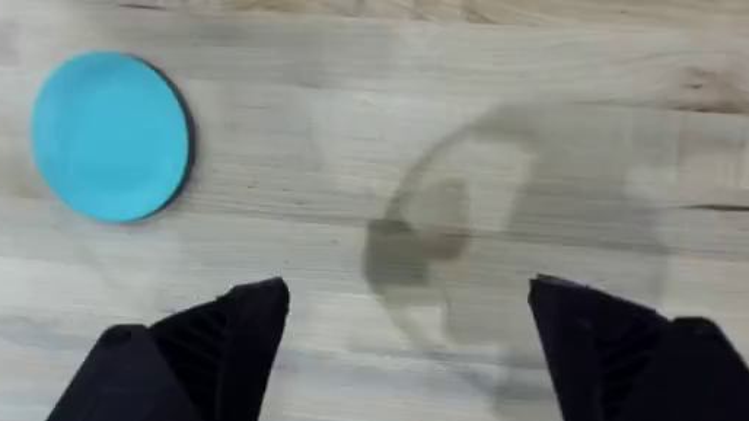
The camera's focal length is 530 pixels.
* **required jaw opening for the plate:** 4.7 inches
